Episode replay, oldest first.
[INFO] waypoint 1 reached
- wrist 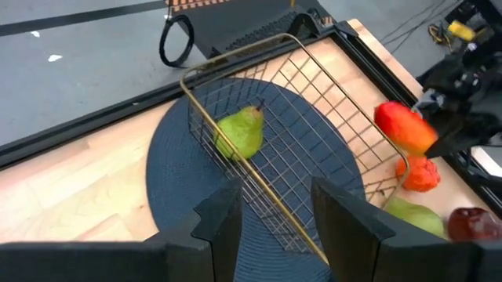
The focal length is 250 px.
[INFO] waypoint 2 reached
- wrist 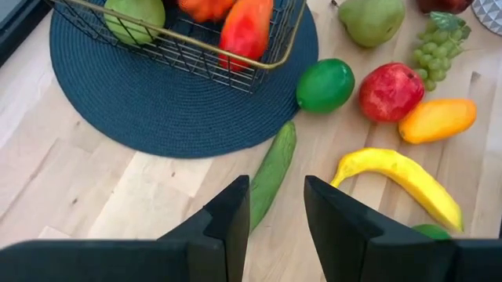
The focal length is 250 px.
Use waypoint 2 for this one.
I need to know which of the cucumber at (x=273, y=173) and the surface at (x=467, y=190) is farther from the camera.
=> The surface at (x=467, y=190) is further away.
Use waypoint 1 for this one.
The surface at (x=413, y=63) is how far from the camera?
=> Roughly 258.7 centimeters from the viewpoint.
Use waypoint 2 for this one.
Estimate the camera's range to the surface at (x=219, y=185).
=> It's about 32.6 centimeters away.
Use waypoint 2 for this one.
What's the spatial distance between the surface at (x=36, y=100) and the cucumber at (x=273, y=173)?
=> Just about 31.4 centimeters.
